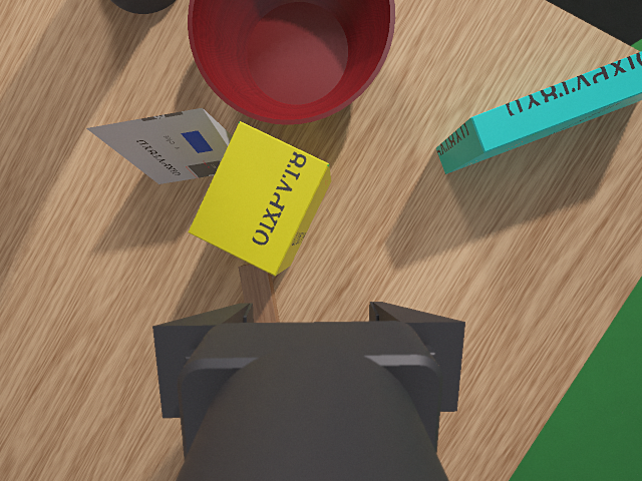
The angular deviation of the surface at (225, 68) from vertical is 36 deg.
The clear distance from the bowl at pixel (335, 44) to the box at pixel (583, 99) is 0.070 meters.
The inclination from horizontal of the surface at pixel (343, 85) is 50 deg.
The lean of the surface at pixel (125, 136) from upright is 18 deg.
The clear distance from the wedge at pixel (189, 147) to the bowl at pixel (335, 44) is 0.015 meters.
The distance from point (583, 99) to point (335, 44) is 0.187 meters.
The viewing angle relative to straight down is 3 deg.
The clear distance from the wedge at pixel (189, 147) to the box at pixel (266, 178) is 0.008 meters.
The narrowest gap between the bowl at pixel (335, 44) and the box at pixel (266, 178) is 0.010 meters.
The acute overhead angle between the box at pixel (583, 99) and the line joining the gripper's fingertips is 20 deg.
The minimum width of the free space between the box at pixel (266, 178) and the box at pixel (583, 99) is 0.095 meters.
